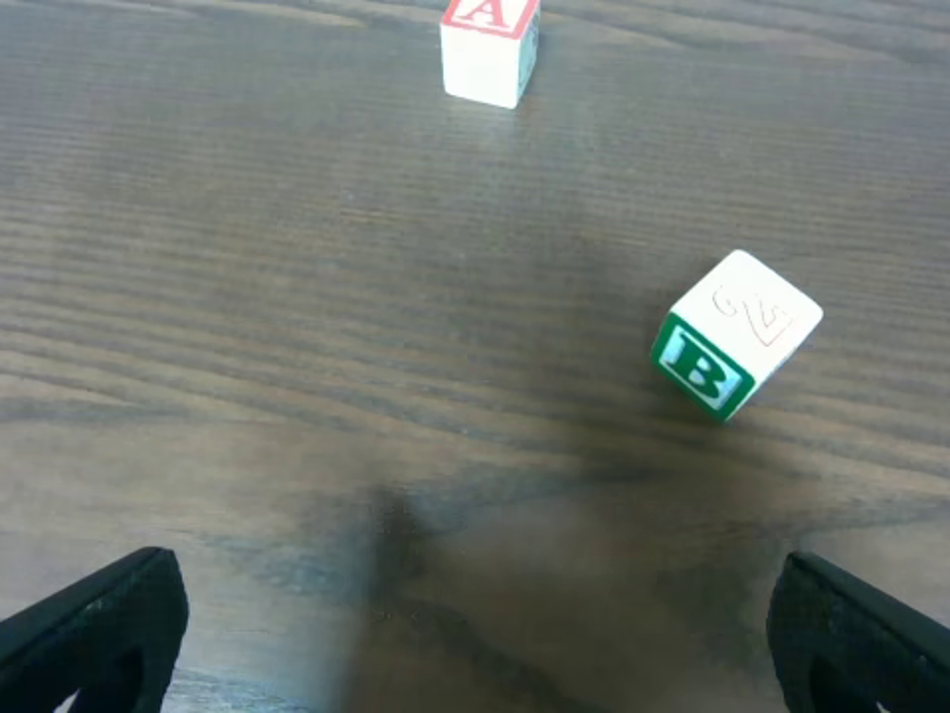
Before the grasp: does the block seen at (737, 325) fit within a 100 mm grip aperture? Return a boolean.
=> true
